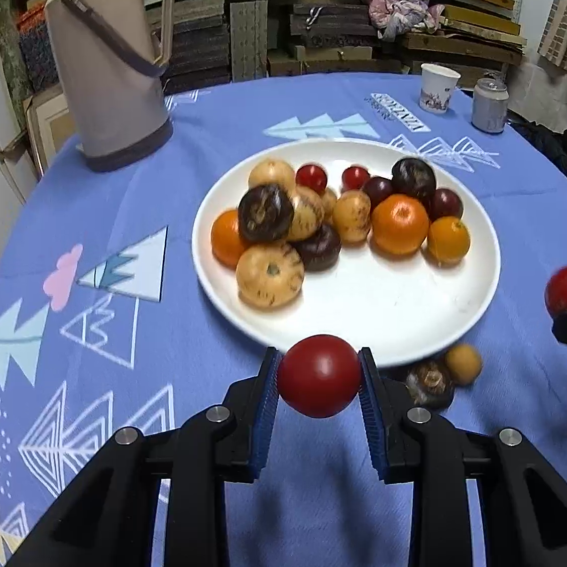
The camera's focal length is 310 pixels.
- A person stands across from the camera looking straight at it. To that person, is the paper cup on the left or right side of the tall beige jug?
- left
- If the paper cup were pushed sideways until it fit snugly against the red tomato at (319, 376), which way would it travel in the photo, right or left?
- left
- Would the tall beige jug have to move rightward in the image to sit directly above or below the red tomato at (319, 376)?
- yes
- Which statement about distance from the camera is true: the tall beige jug is nearer or the paper cup is nearer?
- the tall beige jug is nearer
- Which of the tall beige jug or the red tomato at (319, 376) has the larger y coordinate if y increases upward in the image?
- the tall beige jug
